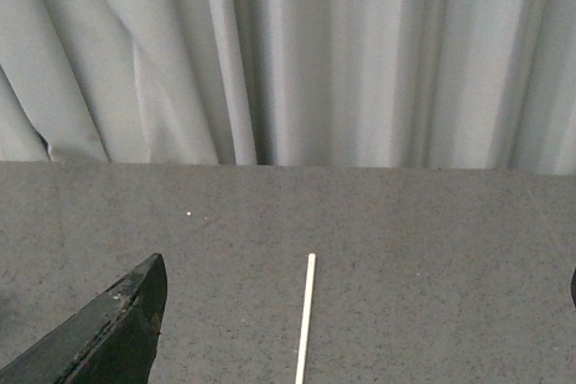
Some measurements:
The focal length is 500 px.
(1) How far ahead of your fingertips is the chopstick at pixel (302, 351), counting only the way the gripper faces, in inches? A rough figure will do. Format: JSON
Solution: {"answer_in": 8}
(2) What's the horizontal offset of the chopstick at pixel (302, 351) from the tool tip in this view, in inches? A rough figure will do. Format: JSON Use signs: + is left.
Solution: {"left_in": 1}
